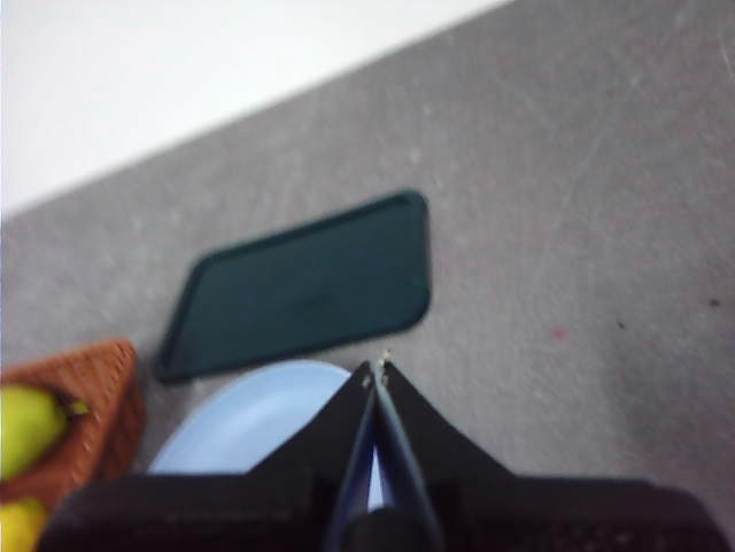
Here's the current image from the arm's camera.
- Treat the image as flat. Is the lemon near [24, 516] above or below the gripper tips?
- below
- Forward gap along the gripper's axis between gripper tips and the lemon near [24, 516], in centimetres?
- 17.5 centimetres
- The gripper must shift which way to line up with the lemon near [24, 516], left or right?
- left
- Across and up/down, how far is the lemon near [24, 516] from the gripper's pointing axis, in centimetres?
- left 25.0 centimetres, down 22.0 centimetres
